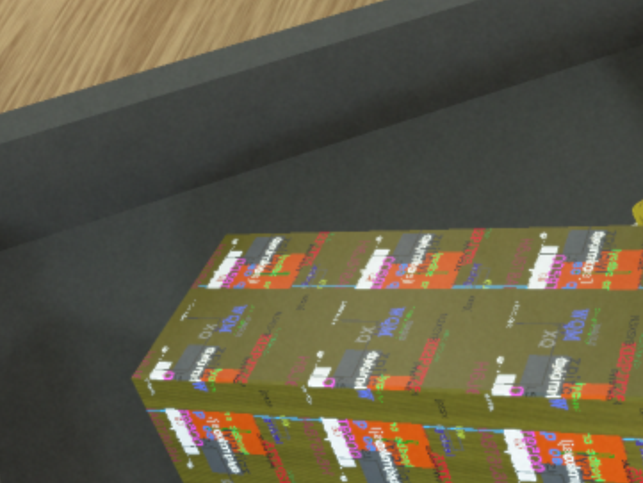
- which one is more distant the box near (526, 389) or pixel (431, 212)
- As for the box near (526, 389) and pixel (431, 212), the farther away is pixel (431, 212).
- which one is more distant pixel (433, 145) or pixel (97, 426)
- As for pixel (433, 145) and pixel (97, 426), the farther away is pixel (433, 145).
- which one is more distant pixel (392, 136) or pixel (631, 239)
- As for pixel (392, 136) and pixel (631, 239), the farther away is pixel (392, 136).
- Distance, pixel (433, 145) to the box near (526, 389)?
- The segment joining pixel (433, 145) and the box near (526, 389) has a length of 21.8 cm.
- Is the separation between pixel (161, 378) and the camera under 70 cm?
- Yes.
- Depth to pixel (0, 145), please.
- Pixel (0, 145) lies at roughly 43.5 cm from the camera.
